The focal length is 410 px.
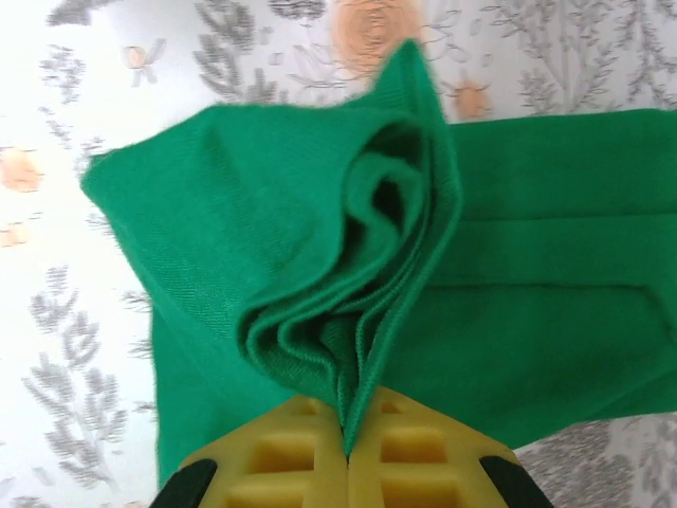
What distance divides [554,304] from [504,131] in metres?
0.090

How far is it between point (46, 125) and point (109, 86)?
30 mm

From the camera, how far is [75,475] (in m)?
0.191

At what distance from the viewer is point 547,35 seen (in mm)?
196

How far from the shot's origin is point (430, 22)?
7.32 inches

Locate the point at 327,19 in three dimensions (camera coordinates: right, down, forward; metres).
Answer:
(-0.006, -0.102, 0.178)

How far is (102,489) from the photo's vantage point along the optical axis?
0.194 meters

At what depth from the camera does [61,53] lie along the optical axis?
0.536 feet

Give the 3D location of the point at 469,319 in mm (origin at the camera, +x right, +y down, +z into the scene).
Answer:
(63, 32, 203)

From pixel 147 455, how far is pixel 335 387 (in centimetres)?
16.3

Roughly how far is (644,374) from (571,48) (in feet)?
0.566

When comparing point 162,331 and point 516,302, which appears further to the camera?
point 516,302

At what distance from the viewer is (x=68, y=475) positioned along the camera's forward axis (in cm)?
19.1

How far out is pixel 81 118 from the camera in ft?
0.551

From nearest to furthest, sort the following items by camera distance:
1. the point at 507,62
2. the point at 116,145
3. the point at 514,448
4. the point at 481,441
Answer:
1. the point at 481,441
2. the point at 116,145
3. the point at 507,62
4. the point at 514,448

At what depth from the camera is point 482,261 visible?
0.199 m

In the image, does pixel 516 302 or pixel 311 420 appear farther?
pixel 516 302

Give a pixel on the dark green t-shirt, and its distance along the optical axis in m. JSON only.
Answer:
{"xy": [529, 213], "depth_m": 0.202}
